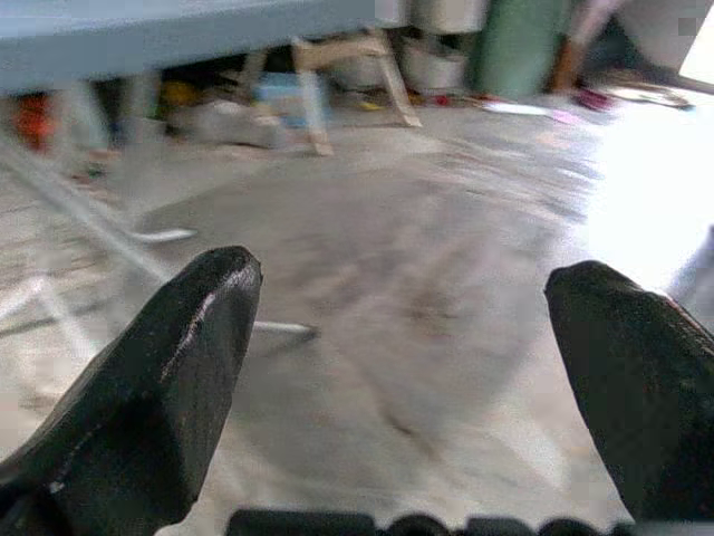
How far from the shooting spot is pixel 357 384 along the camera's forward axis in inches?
39.00

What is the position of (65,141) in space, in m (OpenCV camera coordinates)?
(-0.584, -0.246, 0.898)

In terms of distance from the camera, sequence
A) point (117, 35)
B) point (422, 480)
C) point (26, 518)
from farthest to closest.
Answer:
1. point (422, 480)
2. point (117, 35)
3. point (26, 518)

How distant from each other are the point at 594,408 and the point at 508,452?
0.905 meters

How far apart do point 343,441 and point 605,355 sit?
35.00 inches

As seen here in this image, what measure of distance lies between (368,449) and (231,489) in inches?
10.48

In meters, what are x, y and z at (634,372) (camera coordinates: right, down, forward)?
(0.044, 0.017, 0.072)

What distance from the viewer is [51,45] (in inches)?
15.09

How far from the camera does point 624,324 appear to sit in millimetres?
74

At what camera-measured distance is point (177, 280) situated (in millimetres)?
79

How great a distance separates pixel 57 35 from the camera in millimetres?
384

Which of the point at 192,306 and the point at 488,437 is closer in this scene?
the point at 192,306

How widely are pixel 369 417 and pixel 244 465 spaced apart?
0.856 feet

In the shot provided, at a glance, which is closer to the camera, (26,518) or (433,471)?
(26,518)

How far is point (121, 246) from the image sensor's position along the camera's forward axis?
2.417 feet

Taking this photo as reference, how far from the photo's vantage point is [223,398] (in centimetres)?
8.3

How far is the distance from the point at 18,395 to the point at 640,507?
1176 mm

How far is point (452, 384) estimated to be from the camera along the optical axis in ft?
3.259

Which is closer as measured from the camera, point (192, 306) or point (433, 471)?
point (192, 306)

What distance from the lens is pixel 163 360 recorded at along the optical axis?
0.201 feet

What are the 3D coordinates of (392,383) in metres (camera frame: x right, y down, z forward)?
(0.075, 0.262, 0.993)

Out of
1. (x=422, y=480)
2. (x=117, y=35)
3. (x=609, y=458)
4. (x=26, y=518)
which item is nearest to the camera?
(x=26, y=518)

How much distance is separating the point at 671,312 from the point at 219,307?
7.5 centimetres
